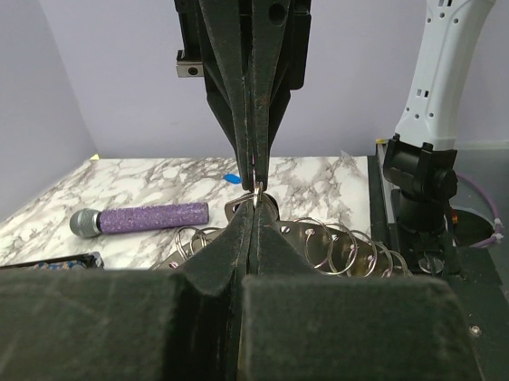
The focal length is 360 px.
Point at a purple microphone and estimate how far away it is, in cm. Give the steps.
Position in the image: (88, 223)
Edges: (70, 224), (208, 216)
Size in pixels = sqrt((208 - 70)^2 + (224 - 216)^2) = 138 px
True size: about 23.7 cm
Depth = focal length * true size / size in pixels = 360 * 23.7 / 138 = 61.8 cm
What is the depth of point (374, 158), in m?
0.755
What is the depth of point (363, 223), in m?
0.569
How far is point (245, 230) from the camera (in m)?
0.112
